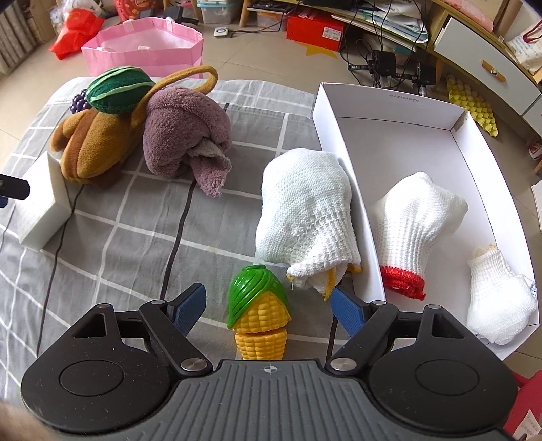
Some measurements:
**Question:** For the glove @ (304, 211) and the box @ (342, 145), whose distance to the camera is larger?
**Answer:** the box

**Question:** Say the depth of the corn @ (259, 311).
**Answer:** roughly 14.7 cm

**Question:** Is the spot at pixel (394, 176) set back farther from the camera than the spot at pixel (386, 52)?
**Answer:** no

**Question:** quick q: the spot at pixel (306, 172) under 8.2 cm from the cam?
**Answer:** no

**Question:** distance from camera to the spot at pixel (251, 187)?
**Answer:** roughly 22.1 cm

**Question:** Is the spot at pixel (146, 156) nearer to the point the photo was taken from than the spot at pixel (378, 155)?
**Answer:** yes

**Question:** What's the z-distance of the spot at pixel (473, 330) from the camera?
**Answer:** roughly 17.1 cm

